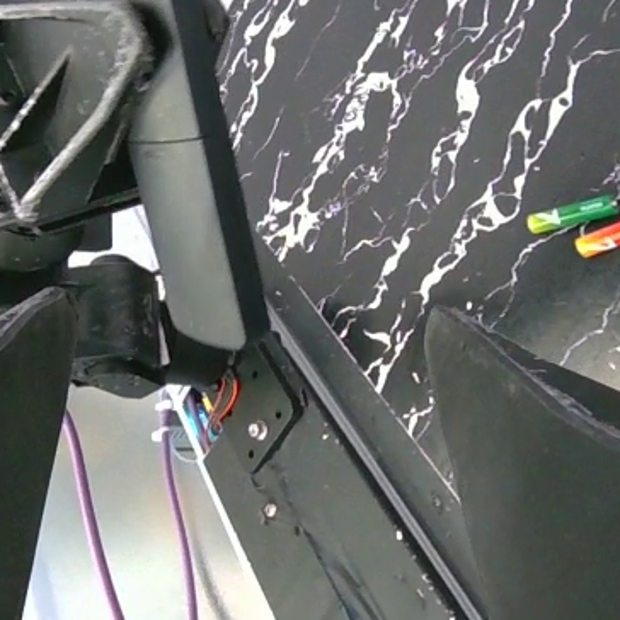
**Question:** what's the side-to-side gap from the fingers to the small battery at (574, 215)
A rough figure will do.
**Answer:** Just about 16 cm right.

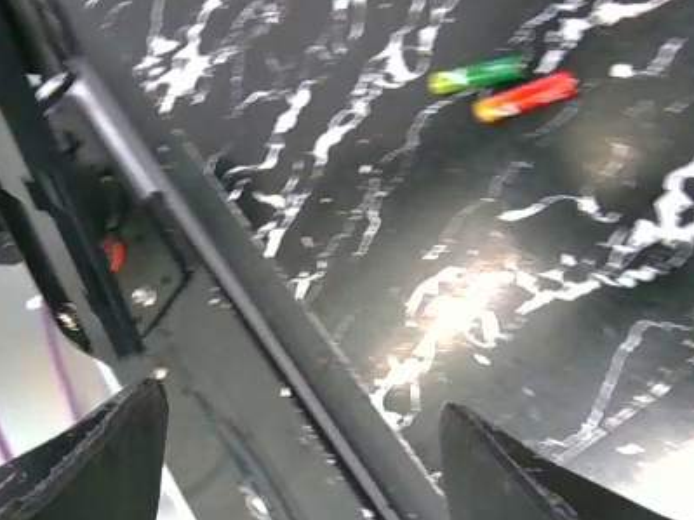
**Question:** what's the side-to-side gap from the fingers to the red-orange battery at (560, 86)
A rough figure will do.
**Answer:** Just about 12 cm right.

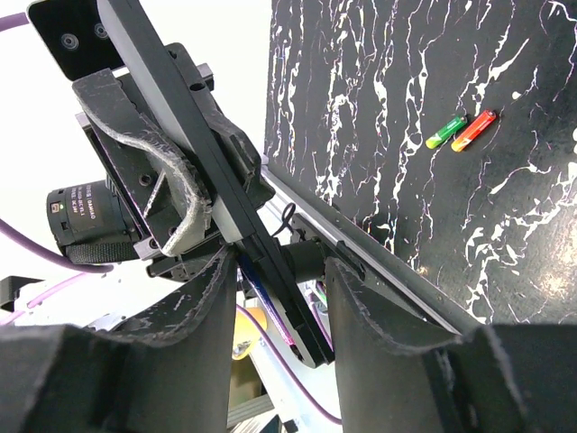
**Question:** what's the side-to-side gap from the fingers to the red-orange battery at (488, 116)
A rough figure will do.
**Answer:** Just about 16 cm right.

